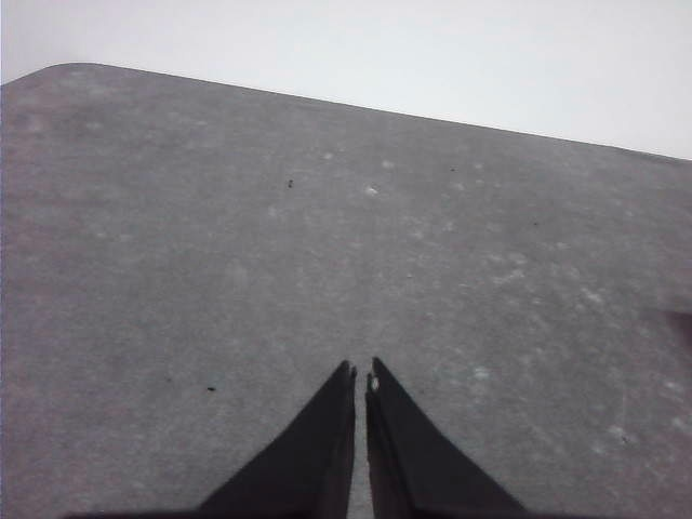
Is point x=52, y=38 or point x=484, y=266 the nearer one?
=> Point x=484, y=266 is nearer the lens.
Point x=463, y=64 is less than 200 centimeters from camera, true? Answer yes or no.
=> yes
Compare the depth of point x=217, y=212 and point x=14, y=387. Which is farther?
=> I'd go with point x=217, y=212.
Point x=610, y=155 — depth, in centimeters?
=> Its depth is about 69.9 centimeters.
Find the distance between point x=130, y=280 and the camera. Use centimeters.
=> Point x=130, y=280 sits about 31.2 centimeters away.
